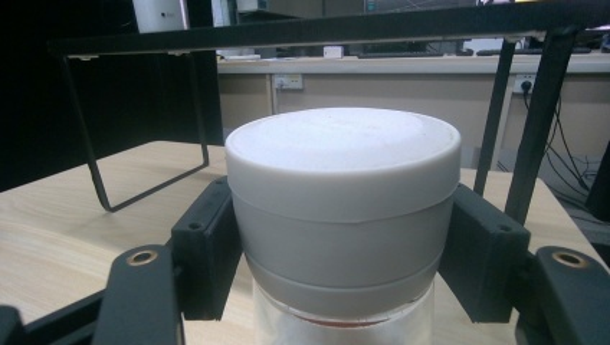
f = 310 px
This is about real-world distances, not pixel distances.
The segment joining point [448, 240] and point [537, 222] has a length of 33.3 cm.
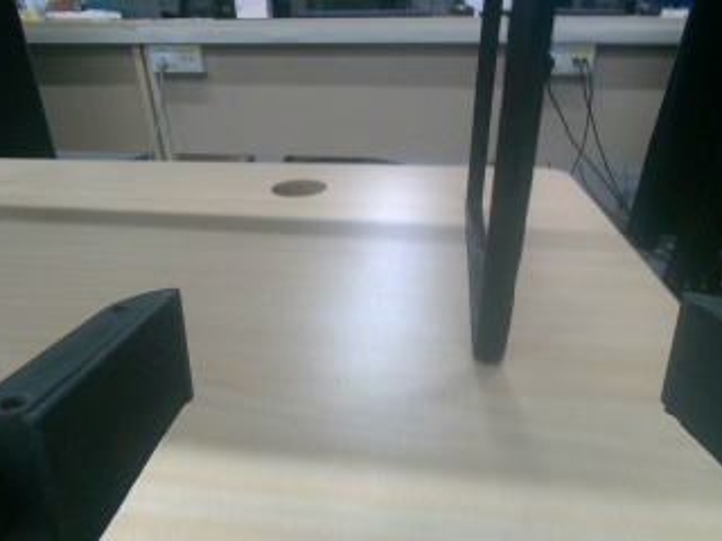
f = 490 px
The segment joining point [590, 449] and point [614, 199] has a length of 149.6 cm.
